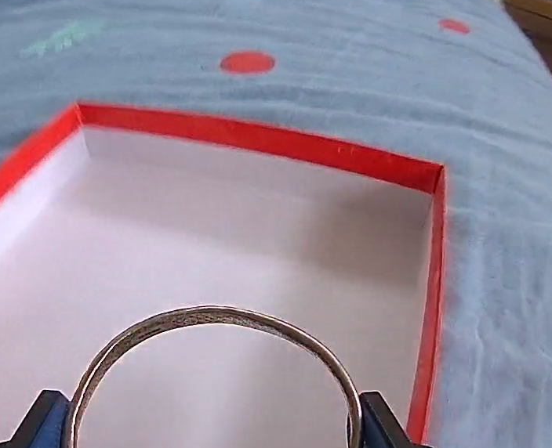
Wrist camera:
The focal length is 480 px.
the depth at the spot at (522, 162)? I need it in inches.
11.9

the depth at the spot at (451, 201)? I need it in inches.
10.0

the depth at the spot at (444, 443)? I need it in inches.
6.0

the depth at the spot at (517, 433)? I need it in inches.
6.2

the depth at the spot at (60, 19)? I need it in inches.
18.7

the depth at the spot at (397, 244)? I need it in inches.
8.9

